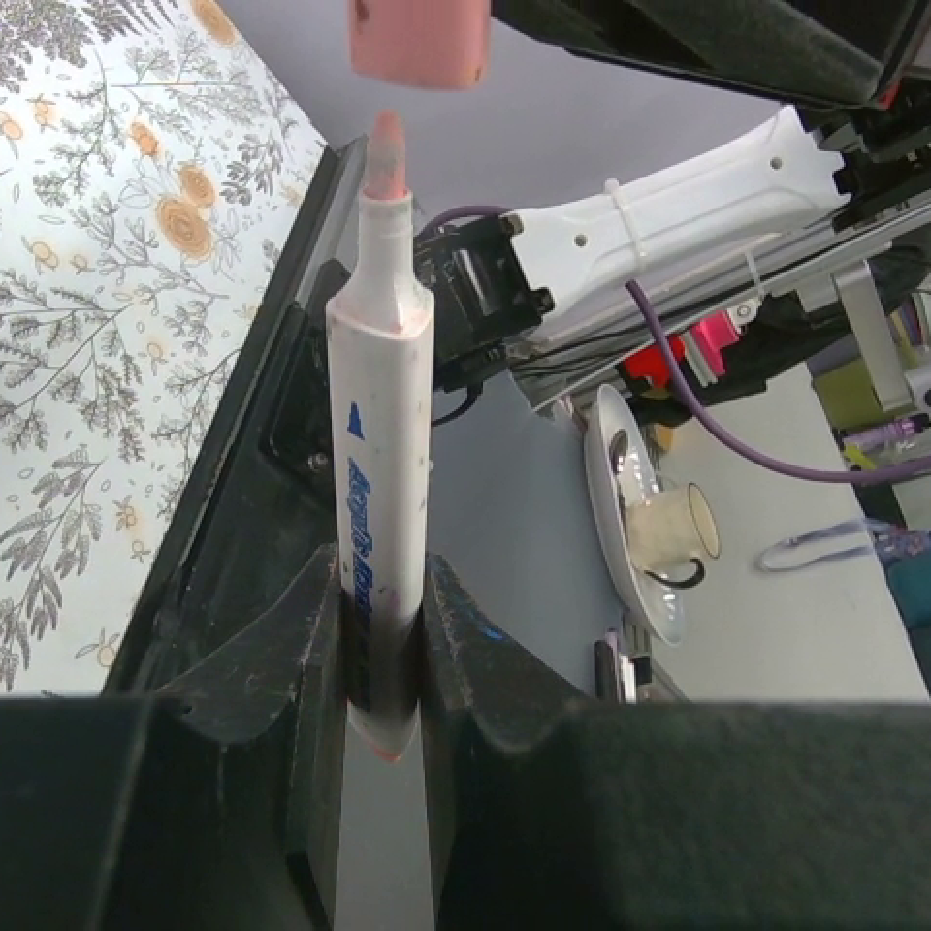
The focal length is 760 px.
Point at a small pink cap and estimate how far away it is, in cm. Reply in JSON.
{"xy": [416, 43], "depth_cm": 6.3}
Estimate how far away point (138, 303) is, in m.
0.39
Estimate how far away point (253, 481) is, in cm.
41.6
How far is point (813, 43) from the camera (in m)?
0.09
